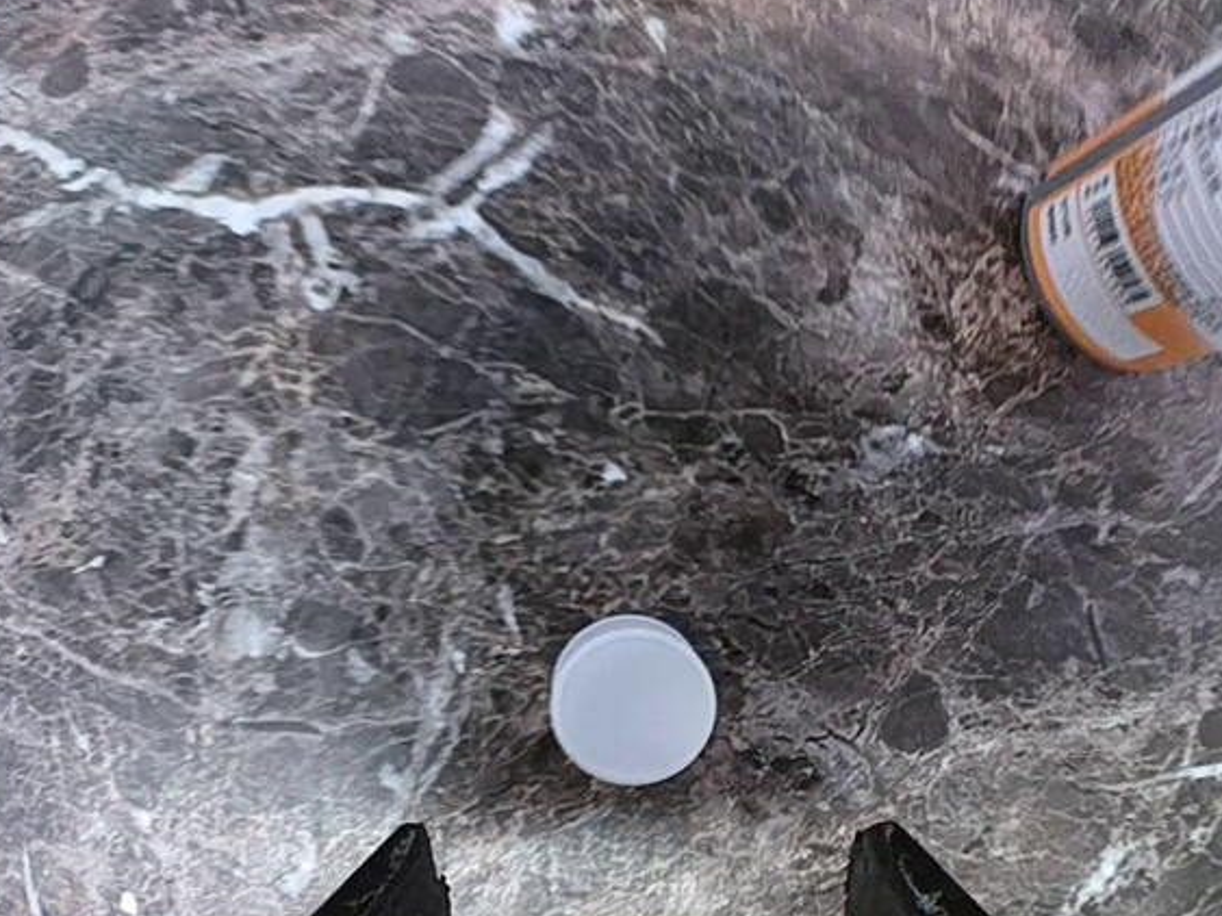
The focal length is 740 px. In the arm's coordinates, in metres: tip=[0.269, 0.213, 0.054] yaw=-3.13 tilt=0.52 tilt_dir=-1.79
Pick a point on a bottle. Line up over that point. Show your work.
Bottle: pixel (1190, 235)
Going straight down, the gripper lands at: (628, 795)
Error right in the picture ≈ 0.090 m
Error up in the picture ≈ 0.093 m
Picture right, in the arm's axes = (cos(yaw), sin(yaw)) = (cos(-3.13), sin(-3.13)) = (-1.000, -0.012)
Picture up, in the arm's axes = (-sin(yaw), cos(yaw)) = (0.012, -1.000)
Move = error right × picture right + error up × picture up = 0.090 × (-1.000, -0.012) + 0.093 × (0.012, -1.000) = (-0.089, -0.094) m
Goal = tip + move = (0.269, 0.213) + (-0.089, -0.094) = (0.180, 0.119) m
Distance to move = √((-0.089)² + (-0.094)²) = 0.129 m
Already lined up (within 0.02 m)? 0.129 ≥ 0.02, so no
